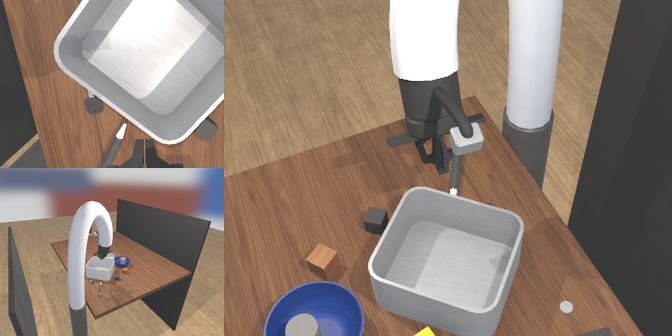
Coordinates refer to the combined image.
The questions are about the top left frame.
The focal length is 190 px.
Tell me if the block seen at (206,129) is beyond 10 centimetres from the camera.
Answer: yep
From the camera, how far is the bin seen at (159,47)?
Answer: about 27.3 centimetres
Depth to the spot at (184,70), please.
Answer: about 27.4 centimetres
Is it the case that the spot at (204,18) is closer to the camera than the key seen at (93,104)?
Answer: yep
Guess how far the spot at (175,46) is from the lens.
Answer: about 26.9 centimetres
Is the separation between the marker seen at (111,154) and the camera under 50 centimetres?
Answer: yep
